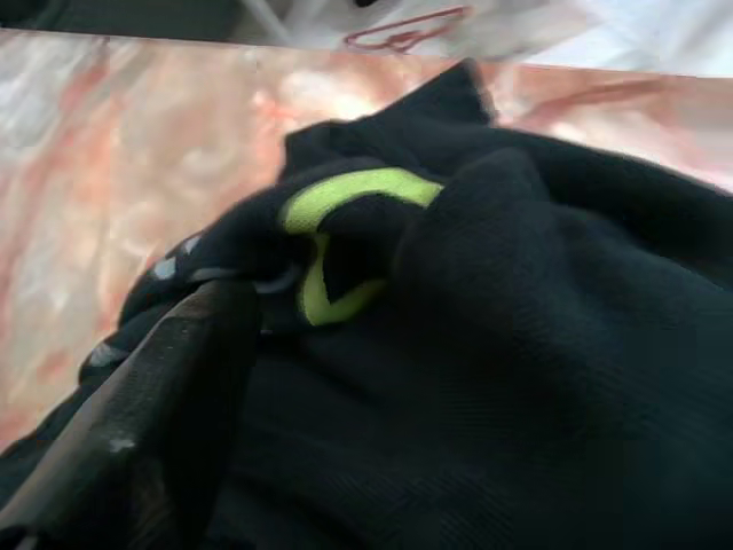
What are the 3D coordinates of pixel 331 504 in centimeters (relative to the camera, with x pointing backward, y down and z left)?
(-8.3, 4.1, 0.7)

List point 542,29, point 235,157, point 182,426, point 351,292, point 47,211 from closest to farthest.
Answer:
point 182,426
point 351,292
point 235,157
point 47,211
point 542,29

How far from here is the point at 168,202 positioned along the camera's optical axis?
30.2 cm

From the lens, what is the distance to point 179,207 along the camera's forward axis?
0.295 m

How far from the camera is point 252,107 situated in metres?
0.301

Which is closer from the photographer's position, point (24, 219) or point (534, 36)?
point (24, 219)

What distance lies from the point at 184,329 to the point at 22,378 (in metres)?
0.305

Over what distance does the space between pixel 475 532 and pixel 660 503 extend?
0.025m

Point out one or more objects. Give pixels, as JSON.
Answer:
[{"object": "yellow-green hanger", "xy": [347, 189]}]

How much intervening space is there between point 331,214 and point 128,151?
1.019 feet

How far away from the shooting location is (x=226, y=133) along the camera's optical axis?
30.3 cm

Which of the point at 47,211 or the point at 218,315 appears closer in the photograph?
the point at 218,315

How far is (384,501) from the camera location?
77mm

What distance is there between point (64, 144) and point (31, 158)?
4.3 cm

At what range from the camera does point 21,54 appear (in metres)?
0.485

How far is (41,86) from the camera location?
1.461ft

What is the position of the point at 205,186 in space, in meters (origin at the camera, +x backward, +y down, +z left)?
(-0.293, -0.054, 0.102)

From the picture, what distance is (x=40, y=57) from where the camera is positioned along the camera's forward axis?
0.465 metres
